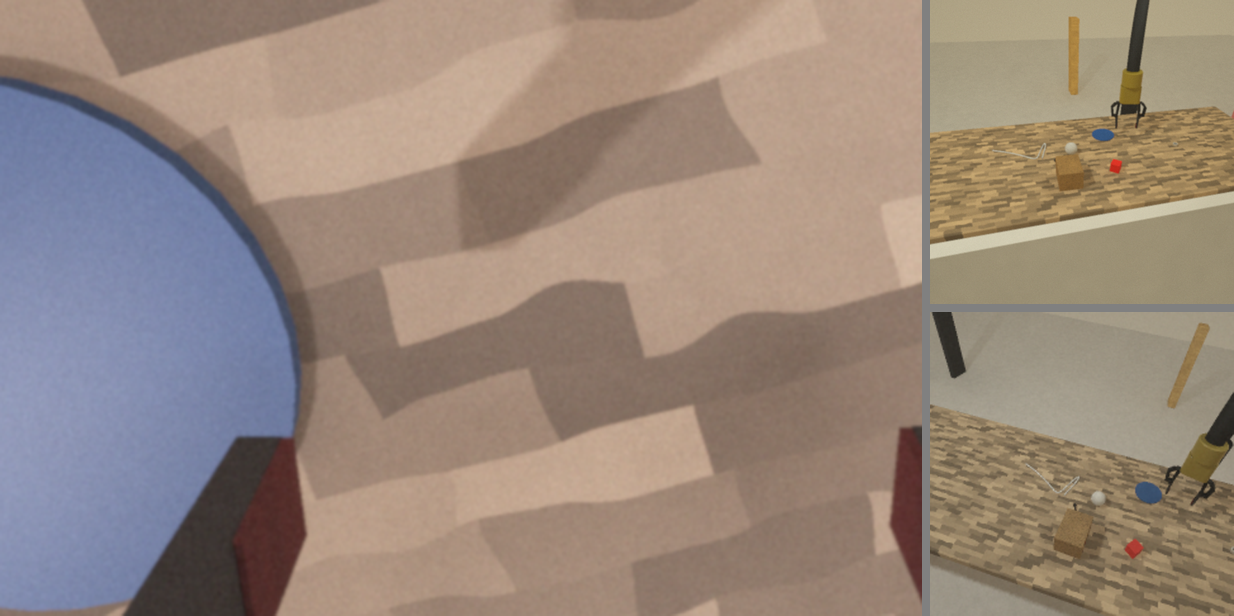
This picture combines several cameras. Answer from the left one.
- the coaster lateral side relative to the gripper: left
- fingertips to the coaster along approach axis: 30 mm
